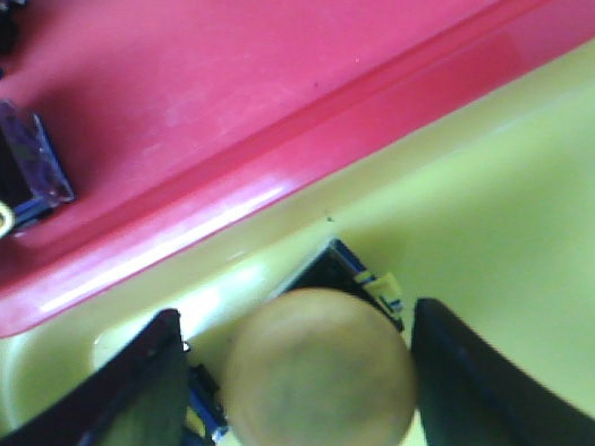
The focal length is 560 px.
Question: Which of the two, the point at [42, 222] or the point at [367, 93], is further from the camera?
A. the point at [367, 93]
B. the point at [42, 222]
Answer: B. the point at [42, 222]

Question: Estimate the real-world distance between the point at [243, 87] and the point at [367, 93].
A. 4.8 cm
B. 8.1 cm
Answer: A. 4.8 cm

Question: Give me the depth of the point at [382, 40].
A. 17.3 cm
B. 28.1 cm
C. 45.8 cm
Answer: A. 17.3 cm

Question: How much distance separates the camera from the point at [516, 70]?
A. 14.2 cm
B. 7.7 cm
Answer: A. 14.2 cm

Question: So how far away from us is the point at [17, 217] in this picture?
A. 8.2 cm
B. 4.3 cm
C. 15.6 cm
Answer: C. 15.6 cm

